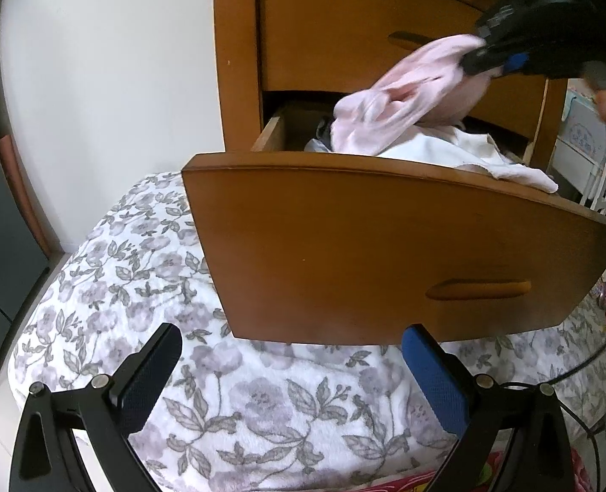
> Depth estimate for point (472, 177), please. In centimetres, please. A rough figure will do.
10 cm.
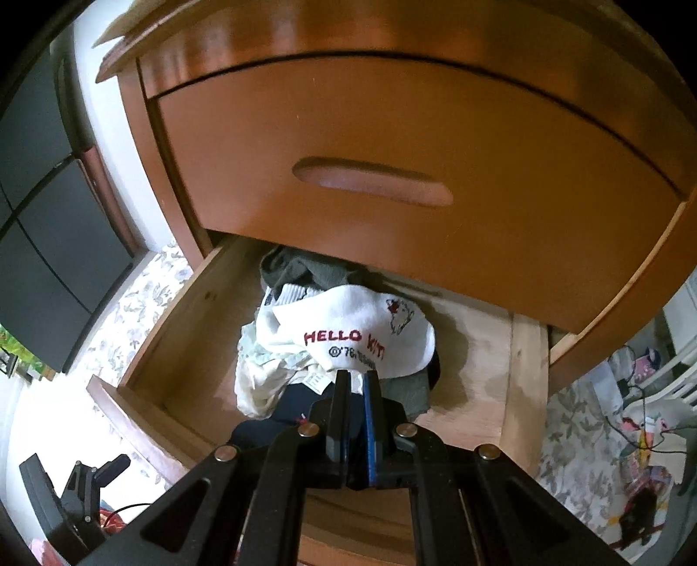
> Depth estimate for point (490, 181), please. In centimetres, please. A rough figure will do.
12 cm.
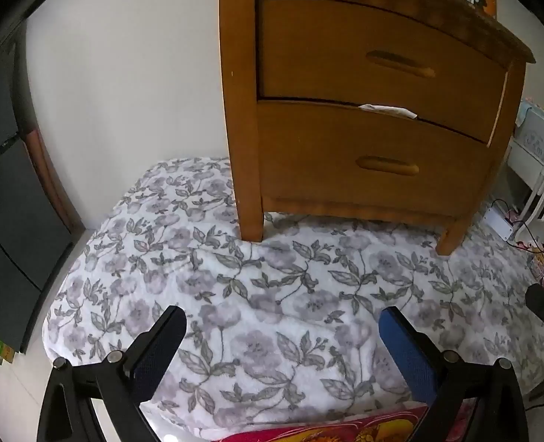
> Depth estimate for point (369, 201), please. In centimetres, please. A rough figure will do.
34 cm.
